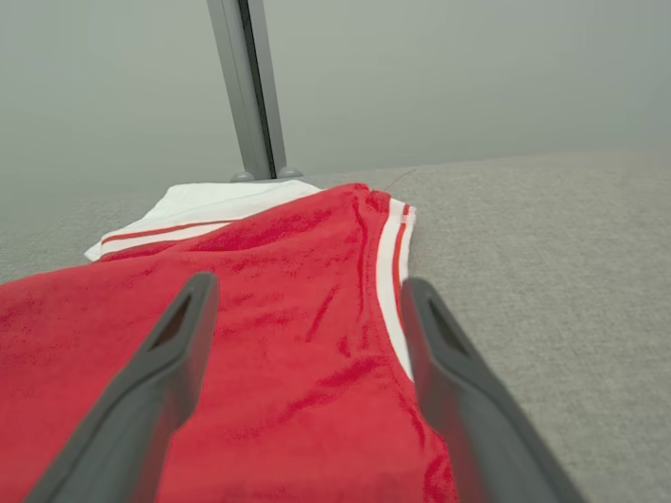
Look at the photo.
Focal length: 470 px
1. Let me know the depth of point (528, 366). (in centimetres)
Roughly 19.1 cm from the viewpoint.
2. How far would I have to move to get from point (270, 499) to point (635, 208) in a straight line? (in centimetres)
Looks like 27.2 cm.
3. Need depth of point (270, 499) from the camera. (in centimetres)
14.3 cm from the camera.
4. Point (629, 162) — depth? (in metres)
It's about 0.354 m away.
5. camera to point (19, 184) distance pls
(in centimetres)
It's about 68.2 cm away.
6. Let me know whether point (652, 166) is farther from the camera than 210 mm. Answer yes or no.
Yes.
